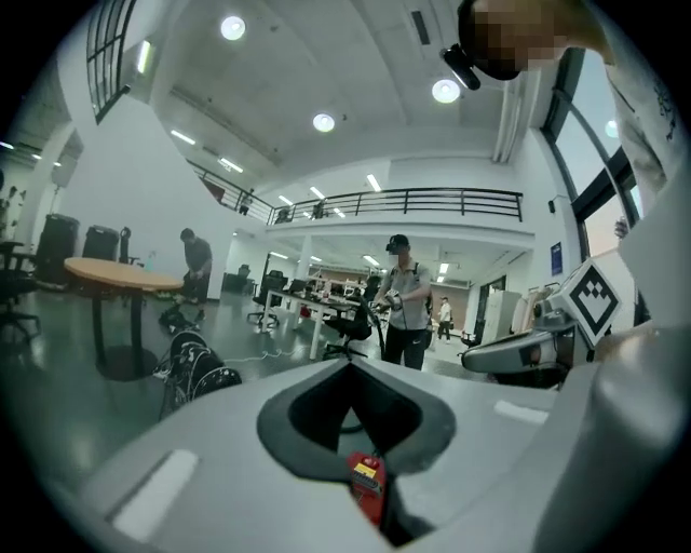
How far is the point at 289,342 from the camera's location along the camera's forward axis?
226.9 cm

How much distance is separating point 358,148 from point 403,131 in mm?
1338

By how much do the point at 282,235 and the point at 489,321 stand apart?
617.8 cm

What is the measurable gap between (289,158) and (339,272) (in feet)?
15.611

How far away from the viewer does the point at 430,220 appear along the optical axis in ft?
9.464

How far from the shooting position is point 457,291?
536.3 cm

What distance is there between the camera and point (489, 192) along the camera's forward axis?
254.7cm

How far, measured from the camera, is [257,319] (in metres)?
3.023

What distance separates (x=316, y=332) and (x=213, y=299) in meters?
3.097

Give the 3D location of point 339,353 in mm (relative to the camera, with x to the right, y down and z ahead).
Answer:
(-98, 1069, 2154)

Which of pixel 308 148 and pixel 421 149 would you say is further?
pixel 308 148

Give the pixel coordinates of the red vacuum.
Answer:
(368, 481)

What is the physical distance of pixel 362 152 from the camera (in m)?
3.965

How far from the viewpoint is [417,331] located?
137.4 cm

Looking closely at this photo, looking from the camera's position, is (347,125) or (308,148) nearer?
(347,125)

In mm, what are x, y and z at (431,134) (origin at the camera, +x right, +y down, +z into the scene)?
(2182, -3693, 3108)

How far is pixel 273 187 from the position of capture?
217.34 inches

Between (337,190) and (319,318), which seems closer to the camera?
(319,318)
